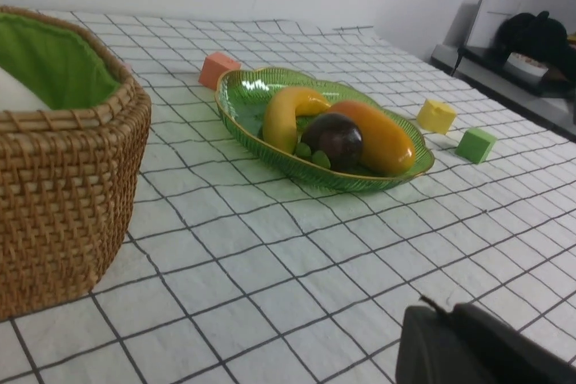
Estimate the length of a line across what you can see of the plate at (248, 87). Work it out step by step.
Real size ≈ 24.0 cm
Edge pixels: (216, 103), (433, 164)
Size in pixels = √((433 − 216)² + (164 − 103)²) = 225 px
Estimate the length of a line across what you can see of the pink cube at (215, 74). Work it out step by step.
Real size ≈ 4.4 cm
Edge pixels: (209, 87), (226, 56)
Size in pixels = √((226 − 209)² + (87 − 56)²) = 35 px
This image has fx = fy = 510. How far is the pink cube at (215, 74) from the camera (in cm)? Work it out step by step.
Distance from the camera = focal length × real size / size in pixels = 510 × 4.4 / 35 = 64.1 cm
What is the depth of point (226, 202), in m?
0.450
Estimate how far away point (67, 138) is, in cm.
24.9
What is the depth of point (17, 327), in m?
0.293
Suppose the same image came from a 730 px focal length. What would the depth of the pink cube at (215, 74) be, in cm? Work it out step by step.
Distance from the camera = focal length × real size / size in pixels = 730 × 4.4 / 35 = 91.8 cm
